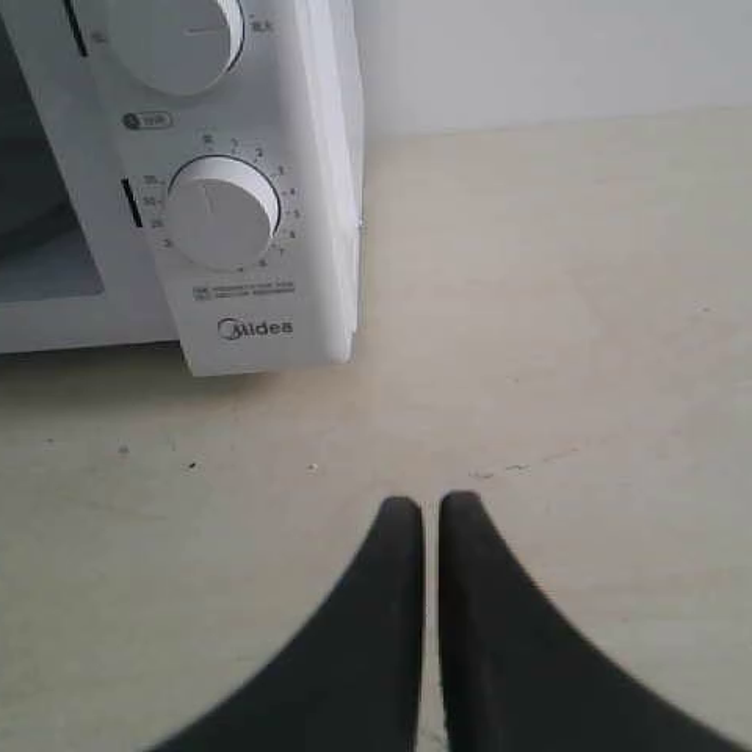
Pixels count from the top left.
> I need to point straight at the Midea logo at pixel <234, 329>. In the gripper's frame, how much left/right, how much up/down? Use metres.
0.091 m left; 0.049 m down.
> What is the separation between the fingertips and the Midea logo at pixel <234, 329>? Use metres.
0.267 m.
